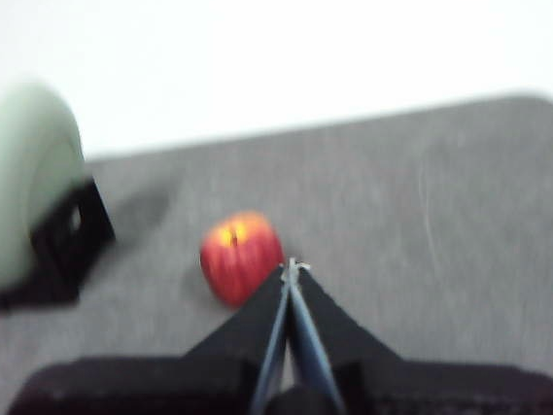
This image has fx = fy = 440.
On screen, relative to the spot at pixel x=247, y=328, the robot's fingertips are higher.
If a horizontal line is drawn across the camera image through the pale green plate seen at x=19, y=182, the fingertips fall below it.
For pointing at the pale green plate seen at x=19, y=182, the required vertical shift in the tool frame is down.
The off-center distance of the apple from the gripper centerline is 4.5 cm to the left.
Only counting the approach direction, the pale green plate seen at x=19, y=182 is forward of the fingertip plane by 23.4 cm.
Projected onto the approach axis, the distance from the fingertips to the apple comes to 20.7 cm.
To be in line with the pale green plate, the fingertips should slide 23.1 cm to the left.
